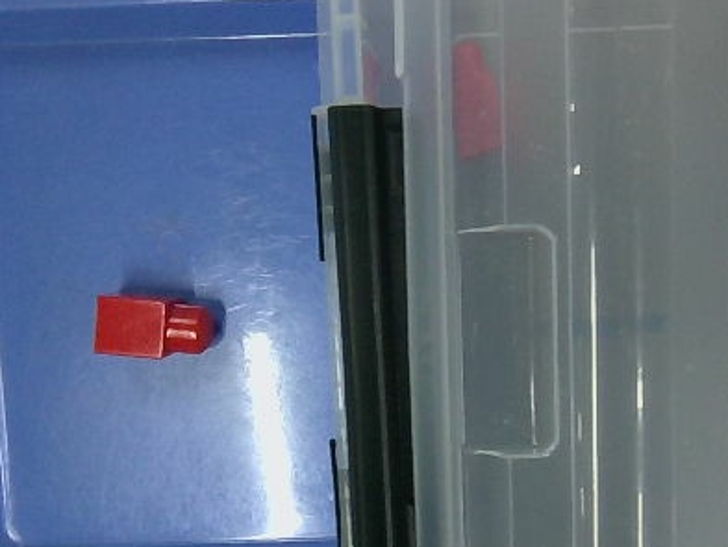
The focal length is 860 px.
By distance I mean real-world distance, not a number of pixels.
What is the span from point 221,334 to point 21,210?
0.428ft

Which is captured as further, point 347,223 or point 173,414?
point 173,414

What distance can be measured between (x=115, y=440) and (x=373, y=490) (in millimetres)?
240

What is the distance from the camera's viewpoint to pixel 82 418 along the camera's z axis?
1.652 feet

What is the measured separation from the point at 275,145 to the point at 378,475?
0.233 metres

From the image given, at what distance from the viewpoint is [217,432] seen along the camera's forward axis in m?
0.496

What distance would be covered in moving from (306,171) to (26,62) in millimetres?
164

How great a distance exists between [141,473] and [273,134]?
0.679 ft

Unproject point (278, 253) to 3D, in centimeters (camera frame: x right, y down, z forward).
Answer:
(-4.7, -1.1, 48.8)

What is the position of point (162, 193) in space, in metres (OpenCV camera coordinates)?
(-0.111, -0.044, 0.494)

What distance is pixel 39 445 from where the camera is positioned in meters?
0.507

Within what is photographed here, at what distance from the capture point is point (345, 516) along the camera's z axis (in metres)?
0.322

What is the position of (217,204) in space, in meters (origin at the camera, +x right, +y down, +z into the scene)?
(-0.081, -0.038, 0.491)

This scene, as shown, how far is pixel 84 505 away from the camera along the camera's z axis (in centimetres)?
50.6

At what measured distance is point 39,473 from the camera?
50.8 cm

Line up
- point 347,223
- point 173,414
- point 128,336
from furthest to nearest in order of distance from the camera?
point 173,414, point 128,336, point 347,223

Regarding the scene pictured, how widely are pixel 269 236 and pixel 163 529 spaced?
0.180m

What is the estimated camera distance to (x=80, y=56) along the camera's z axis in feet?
1.626

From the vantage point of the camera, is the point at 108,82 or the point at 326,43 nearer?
the point at 326,43

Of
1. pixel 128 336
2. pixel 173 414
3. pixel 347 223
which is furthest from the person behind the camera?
pixel 173 414

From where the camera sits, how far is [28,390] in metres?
0.506

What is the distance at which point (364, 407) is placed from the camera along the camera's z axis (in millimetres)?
311
